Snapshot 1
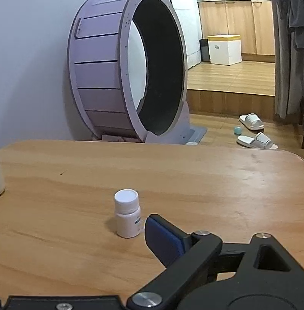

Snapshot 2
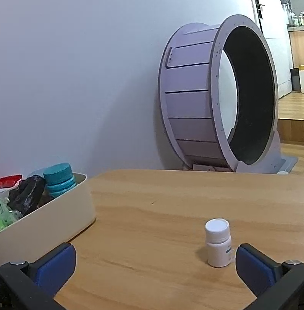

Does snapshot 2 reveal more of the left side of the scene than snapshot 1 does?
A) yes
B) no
A
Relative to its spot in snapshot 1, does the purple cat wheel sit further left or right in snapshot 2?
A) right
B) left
A
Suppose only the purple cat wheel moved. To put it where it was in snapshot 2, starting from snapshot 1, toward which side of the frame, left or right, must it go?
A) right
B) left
A
